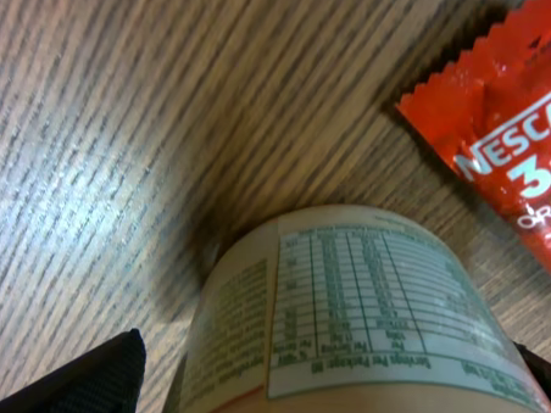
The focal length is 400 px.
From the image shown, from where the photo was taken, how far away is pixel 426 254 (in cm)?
7.3

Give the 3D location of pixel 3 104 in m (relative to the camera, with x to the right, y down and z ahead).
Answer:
(-0.054, -0.020, 0.084)

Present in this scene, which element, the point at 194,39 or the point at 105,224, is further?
the point at 105,224

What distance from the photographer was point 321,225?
0.079m

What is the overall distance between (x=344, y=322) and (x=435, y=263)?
0.088 ft

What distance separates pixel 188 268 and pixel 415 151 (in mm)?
61

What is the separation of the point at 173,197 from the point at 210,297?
0.026 m

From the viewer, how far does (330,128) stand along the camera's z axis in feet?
0.271

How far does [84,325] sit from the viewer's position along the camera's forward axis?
0.112 m

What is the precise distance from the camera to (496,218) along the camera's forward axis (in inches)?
3.60

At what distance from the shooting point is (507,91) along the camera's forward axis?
0.230 ft

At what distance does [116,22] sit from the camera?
75 mm

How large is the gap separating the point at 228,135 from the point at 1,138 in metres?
0.047

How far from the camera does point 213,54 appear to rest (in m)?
0.077

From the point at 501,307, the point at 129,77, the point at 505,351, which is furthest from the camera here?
the point at 501,307

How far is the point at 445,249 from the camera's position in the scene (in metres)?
0.088

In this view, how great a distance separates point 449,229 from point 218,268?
0.056 meters

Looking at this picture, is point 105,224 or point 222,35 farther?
point 105,224

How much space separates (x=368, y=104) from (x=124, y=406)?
8.3cm

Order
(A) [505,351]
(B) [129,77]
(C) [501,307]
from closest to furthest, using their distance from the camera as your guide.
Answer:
(A) [505,351] < (B) [129,77] < (C) [501,307]

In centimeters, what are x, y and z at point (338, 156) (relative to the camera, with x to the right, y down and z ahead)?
(1.4, -1.1, 8.6)

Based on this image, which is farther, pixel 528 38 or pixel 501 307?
pixel 501 307

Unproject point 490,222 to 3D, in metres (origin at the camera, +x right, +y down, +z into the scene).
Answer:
(0.053, 0.004, 0.092)
